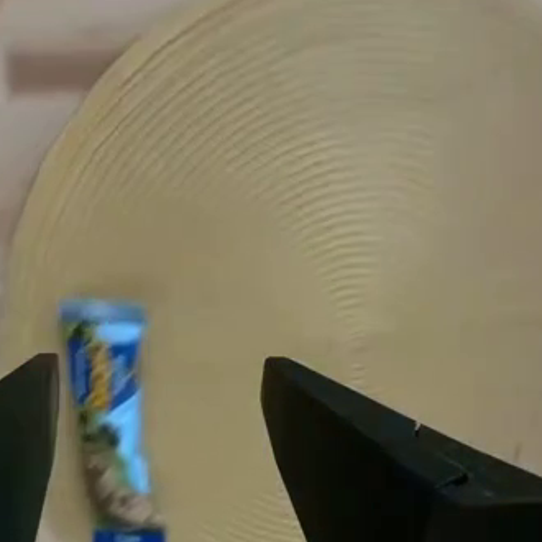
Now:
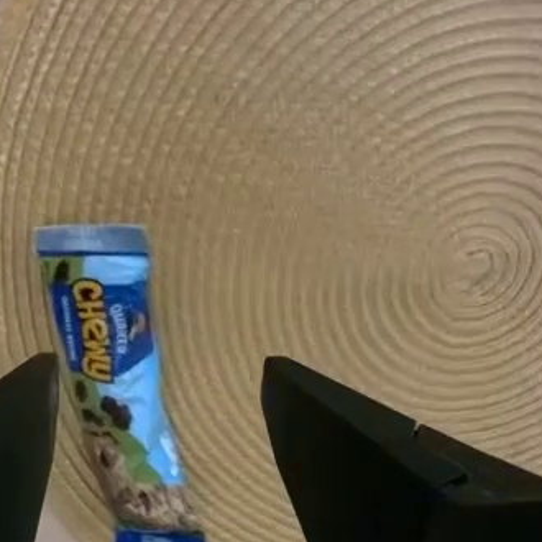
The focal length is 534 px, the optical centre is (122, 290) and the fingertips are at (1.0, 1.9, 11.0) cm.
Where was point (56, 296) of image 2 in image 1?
[72, 349]
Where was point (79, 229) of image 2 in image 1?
[95, 303]
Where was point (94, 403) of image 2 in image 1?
[93, 428]
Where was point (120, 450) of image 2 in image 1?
[109, 464]
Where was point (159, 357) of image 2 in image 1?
[143, 396]
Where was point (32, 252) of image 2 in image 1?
[56, 317]
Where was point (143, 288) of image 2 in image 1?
[137, 347]
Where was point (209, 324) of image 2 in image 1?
[179, 375]
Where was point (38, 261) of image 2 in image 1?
[60, 324]
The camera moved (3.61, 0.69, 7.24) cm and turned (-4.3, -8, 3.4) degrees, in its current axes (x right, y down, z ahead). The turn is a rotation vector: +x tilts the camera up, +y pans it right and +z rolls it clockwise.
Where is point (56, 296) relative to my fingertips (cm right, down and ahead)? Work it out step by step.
Match in image 1: (72, 349)
Lens distortion: small
Corrected for the turn = (72, 349) rotated by (4.3, 8, -3.4) degrees = (149, 309)
Shift in x = 149 - 56 = 93 px
Pixels from centre = 149 - 122 = 27 px
Depth = (focal length × move right - pixels from centre × move ahead) / shift = (534 × 3.61 - 27 × 7.24) / 93 = (1927.74 - 195.48) / 93 = 1732.26 / 93 = 18.6 cm
Right of the camera = (x - centre x) × depth / focal length = (56 - 122) × 18.6 / 534 = -2.3 cm
Down from the camera = (y - centre y) × depth / focal length = (296 - 290) × 18.6 / 534 = 0.2 cm
From the fingertips = (right, down, depth) - fingertips = (-2.3, 0.2, 18.6) - (1.0, 1.9, 11.0) = (-3.3, -1.7, 7.6) cm
Between the fingers? no
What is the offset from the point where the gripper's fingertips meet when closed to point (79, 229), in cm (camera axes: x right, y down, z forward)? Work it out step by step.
Match in image 1: (95, 303)
Lens distortion: small
Corrected for the turn = (95, 303) rotated by (4.3, 8, -3.4) degrees = (169, 262)
Shift in x = 169 - 79 = 90 px
Pixels from centre = 169 - 122 = 47 px
Depth = (focal length × move right - pixels from centre × move ahead) / shift = (534 × 3.61 - 47 × 7.24) / 90 = (1927.74 - 340.28) / 90 = 1587.46 / 90 = 17.6 cm
Right of the camera = (x - centre x) × depth / focal length = (79 - 122) × 17.6 / 534 = -1.4 cm
Down from the camera = (y - centre y) × depth / focal length = (229 - 290) × 17.6 / 534 = -2.0 cm
From the fingertips = (right, down, depth) - fingertips = (-1.4, -2.0, 17.6) - (1.0, 1.9, 11.0) = (-2.4, -3.9, 6.6) cm
Between the fingers? no
